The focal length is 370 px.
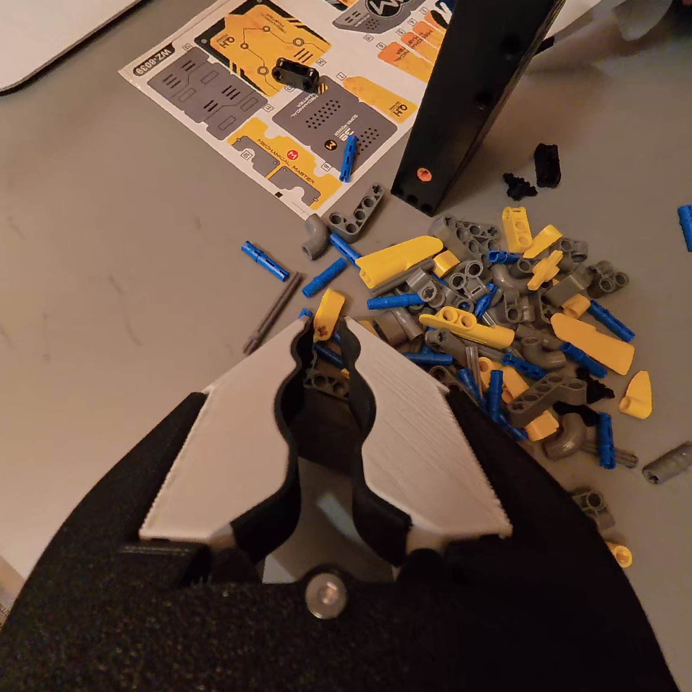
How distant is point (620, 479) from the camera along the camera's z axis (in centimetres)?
15.7

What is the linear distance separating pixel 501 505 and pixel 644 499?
13.2cm

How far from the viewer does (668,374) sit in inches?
6.84

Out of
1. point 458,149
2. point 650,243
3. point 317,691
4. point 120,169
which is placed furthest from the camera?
point 650,243

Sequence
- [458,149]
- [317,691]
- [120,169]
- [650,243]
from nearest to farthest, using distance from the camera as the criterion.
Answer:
[317,691] → [458,149] → [120,169] → [650,243]

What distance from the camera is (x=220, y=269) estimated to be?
164 millimetres

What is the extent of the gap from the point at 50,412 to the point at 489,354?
17.8 cm

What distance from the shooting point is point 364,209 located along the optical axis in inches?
6.81

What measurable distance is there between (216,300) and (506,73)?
5.09 inches

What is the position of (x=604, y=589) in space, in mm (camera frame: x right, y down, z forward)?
(39, 37, 57)

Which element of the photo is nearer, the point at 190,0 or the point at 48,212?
the point at 48,212

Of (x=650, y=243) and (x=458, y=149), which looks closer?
(x=458, y=149)

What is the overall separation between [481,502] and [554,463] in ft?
0.352

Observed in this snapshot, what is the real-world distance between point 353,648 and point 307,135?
20.5cm

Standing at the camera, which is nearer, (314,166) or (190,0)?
(314,166)

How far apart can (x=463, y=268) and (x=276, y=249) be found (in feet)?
0.275

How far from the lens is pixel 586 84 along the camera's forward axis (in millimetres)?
220

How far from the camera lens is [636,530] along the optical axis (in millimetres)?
152

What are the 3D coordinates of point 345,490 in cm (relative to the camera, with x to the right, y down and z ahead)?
(-0.1, 5.7, 14.3)

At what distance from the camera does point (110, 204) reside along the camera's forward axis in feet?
0.546

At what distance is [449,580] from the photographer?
6.0 centimetres

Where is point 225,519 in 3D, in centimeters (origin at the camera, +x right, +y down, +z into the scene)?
(-2.2, 3.1, 6.4)

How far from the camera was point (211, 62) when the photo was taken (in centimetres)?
19.6
